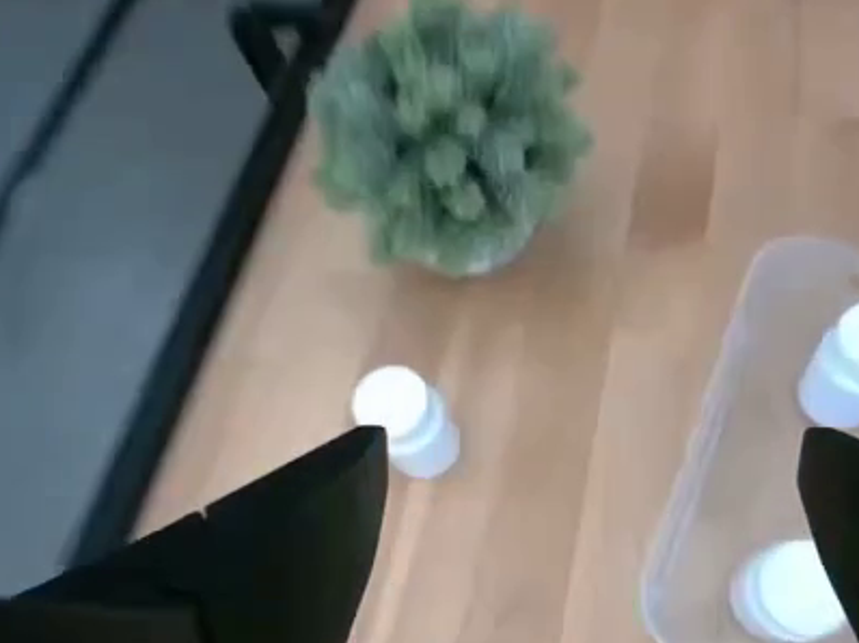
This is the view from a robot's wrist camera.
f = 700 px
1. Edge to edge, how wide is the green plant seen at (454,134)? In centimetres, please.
around 12.8 cm
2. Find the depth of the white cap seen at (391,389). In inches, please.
around 13.0 in
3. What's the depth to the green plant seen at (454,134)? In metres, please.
around 0.329 m
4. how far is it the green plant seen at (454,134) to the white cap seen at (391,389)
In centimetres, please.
around 12.3 cm
